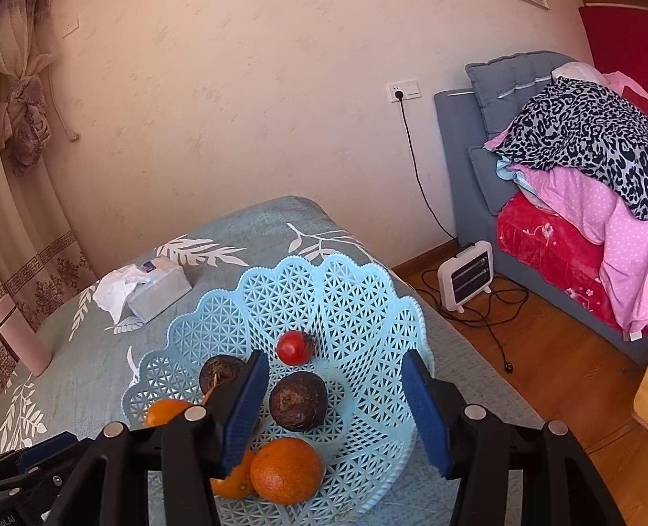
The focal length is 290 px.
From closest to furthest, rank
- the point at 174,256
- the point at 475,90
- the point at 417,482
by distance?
the point at 417,482
the point at 174,256
the point at 475,90

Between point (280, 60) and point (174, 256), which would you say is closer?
point (174, 256)

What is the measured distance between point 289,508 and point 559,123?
141.9 centimetres

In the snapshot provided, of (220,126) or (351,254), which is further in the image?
(220,126)

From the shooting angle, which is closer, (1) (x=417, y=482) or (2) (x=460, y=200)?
(1) (x=417, y=482)

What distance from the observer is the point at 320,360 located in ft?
0.687

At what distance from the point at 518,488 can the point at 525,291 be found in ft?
4.383

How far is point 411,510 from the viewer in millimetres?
99

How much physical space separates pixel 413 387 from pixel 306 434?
99mm

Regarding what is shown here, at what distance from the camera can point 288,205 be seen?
1.738 ft

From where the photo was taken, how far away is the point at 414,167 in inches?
51.34

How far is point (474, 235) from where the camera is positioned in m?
1.368

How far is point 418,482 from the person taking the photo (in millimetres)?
111

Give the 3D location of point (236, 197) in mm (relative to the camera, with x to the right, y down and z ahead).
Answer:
(-342, -260, 1101)

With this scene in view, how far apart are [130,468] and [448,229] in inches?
64.88

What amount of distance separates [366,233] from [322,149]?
438 millimetres

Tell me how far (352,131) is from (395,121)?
221 millimetres

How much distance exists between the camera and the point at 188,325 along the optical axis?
0.231 meters

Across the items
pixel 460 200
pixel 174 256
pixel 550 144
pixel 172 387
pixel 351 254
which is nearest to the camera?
pixel 172 387

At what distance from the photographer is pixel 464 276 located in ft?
3.781

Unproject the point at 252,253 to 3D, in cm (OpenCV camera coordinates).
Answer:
(-10.6, -1.5, 42.9)

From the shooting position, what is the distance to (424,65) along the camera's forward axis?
111.0 cm

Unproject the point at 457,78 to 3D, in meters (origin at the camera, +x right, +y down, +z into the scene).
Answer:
(0.672, -0.962, 1.182)
